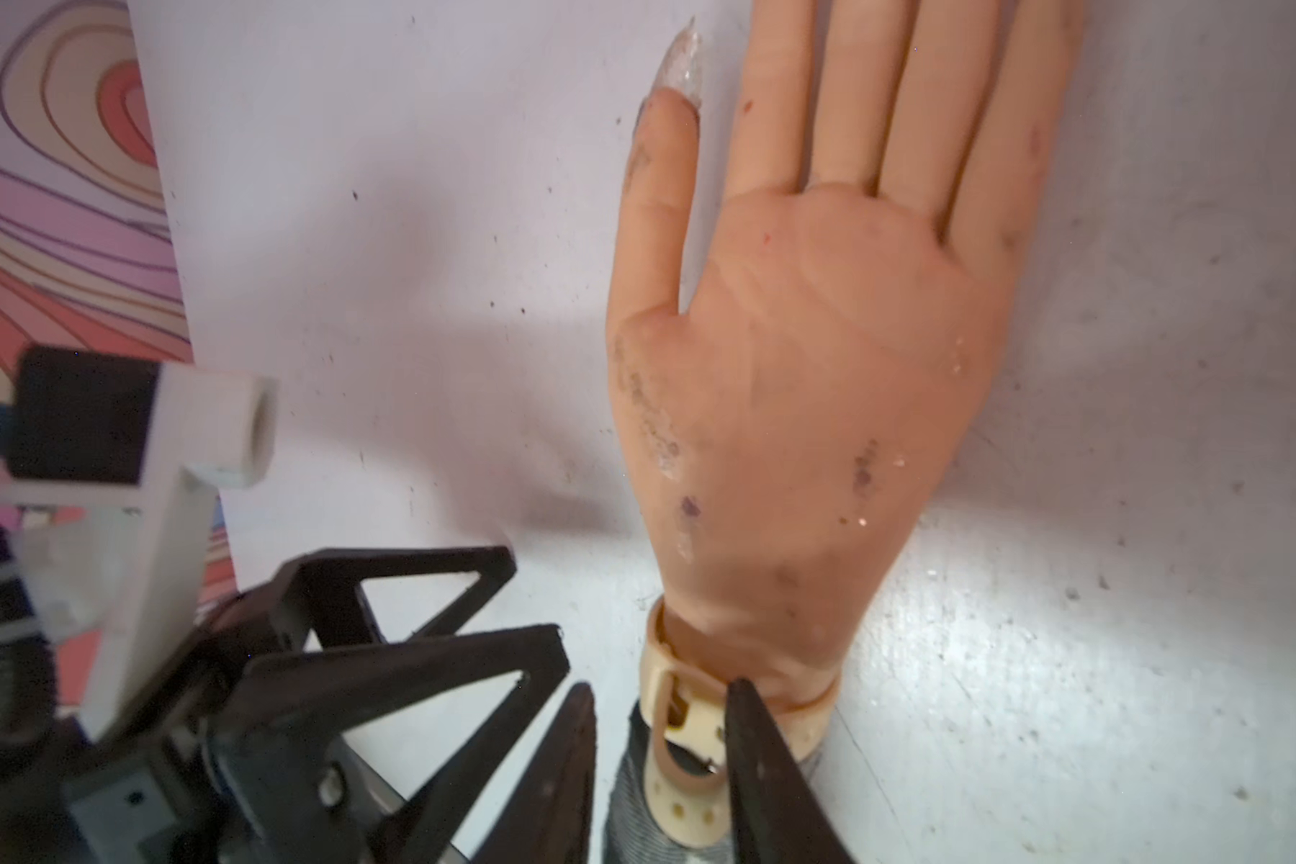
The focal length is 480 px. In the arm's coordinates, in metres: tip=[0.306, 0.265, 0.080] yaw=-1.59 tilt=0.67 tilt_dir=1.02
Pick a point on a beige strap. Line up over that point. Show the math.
Beige strap: pixel (664, 682)
Going straight down, the gripper lands at: (738, 643)
Error right in the image ≈ -0.015 m
Error up in the image ≈ -0.010 m
Image right, in the arm's axes = (cos(yaw), sin(yaw)) = (cos(-1.59), sin(-1.59)) = (-0.019, -1.000)
Image up, in the arm's axes = (-sin(yaw), cos(yaw)) = (1.000, -0.019)
Move = error right * image right + error up * image up = -0.015 * (-0.019, -1.000) + (-0.010) * (1.000, -0.019) = (-0.010, 0.015) m
Target = tip + move = (0.306, 0.265) + (-0.010, 0.015) = (0.296, 0.280) m
Distance to move = sqrt((-0.010)^2 + 0.015^2) = 0.018 m
Lined up before the move (within 0.02 m)? 0.018 < 0.02, so yes
